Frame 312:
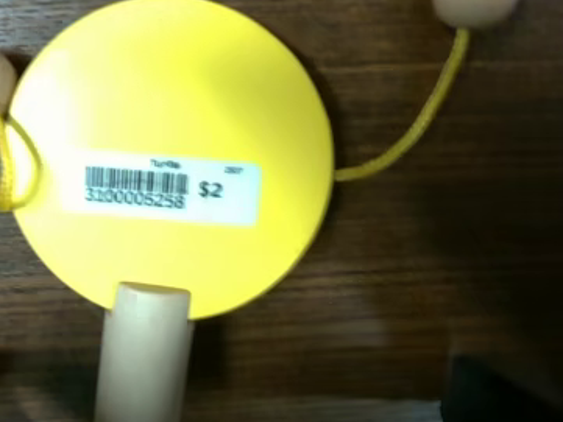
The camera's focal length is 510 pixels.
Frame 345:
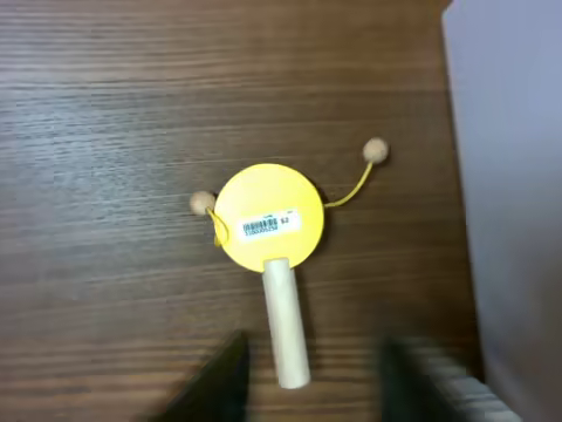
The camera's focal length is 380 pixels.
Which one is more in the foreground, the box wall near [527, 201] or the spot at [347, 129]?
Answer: the box wall near [527, 201]
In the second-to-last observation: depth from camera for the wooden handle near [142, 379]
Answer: 7.9 centimetres
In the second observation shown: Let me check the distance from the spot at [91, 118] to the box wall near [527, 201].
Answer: 19.1 centimetres
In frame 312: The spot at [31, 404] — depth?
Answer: 9.5 centimetres
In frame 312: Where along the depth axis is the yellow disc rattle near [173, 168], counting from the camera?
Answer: 7.5 centimetres
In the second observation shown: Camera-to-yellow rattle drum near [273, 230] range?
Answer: 17.4 centimetres
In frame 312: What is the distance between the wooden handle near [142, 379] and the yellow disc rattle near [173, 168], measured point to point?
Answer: 3.4 centimetres
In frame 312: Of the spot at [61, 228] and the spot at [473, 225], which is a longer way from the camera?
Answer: the spot at [473, 225]
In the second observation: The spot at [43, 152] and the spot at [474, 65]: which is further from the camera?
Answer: the spot at [43, 152]
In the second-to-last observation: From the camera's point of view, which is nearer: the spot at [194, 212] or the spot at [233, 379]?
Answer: the spot at [194, 212]
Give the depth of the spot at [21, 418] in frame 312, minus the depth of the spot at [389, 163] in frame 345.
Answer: -8.9 centimetres
